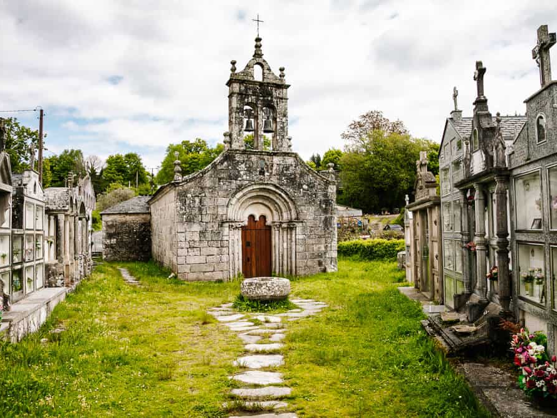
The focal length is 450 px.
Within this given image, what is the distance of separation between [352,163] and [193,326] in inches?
1229

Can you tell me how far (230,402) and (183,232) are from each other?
1027 cm

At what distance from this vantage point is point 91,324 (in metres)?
7.86

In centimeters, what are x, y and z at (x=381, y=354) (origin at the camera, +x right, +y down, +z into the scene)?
(143, 202, 619)

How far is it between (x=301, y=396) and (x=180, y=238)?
10.2 metres

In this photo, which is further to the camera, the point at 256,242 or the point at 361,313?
the point at 256,242

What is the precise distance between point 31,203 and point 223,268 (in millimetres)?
7123

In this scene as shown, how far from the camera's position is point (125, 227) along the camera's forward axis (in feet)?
75.0

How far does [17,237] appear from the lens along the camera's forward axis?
798 cm

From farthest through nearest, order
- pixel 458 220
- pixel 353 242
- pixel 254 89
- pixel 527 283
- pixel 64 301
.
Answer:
pixel 353 242
pixel 254 89
pixel 64 301
pixel 458 220
pixel 527 283

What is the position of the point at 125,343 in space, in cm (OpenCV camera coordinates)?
(-232, 205, 681)

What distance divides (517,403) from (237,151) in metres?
12.2

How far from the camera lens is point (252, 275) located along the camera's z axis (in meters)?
15.9

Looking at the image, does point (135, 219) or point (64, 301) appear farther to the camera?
point (135, 219)

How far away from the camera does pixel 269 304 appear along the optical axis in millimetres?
10079

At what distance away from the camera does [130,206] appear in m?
23.5

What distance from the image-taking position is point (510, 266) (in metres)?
5.66

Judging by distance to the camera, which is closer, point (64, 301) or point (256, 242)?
point (64, 301)

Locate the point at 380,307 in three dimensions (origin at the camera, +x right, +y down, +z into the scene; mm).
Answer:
(2138, 2060, 9346)

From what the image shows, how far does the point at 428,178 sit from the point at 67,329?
308 inches

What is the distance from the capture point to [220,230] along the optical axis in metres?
14.9

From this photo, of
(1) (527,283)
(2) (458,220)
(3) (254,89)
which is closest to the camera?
(1) (527,283)

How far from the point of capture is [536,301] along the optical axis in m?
4.92
